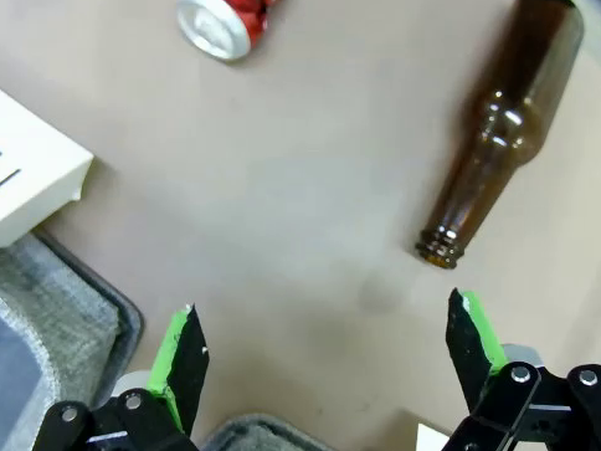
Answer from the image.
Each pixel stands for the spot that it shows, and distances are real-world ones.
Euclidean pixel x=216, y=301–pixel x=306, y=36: 16.9 cm
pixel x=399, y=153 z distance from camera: 25.6 cm
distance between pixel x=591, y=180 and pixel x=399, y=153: 13.2 cm
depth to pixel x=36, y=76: 27.0 cm
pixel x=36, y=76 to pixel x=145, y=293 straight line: 17.4 cm
